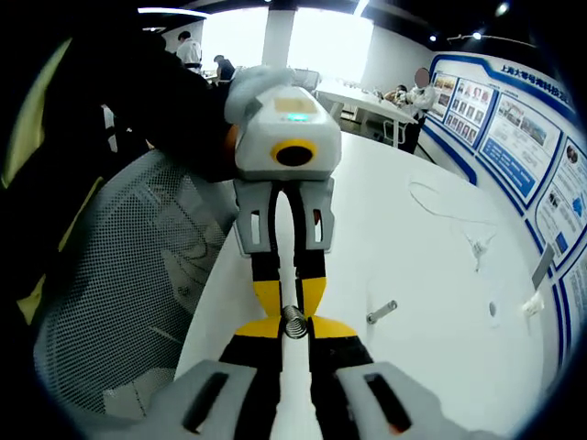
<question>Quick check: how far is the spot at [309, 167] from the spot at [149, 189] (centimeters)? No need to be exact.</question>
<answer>21 cm</answer>
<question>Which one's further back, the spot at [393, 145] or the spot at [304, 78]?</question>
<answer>The spot at [304, 78]</answer>
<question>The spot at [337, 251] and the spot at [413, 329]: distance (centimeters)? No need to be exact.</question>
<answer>18 cm</answer>
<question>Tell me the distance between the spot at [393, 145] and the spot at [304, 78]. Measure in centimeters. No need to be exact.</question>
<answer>193 cm</answer>
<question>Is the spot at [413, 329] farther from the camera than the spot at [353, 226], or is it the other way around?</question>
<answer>The spot at [353, 226]</answer>
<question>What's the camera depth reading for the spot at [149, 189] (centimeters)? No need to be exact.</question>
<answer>20 cm</answer>
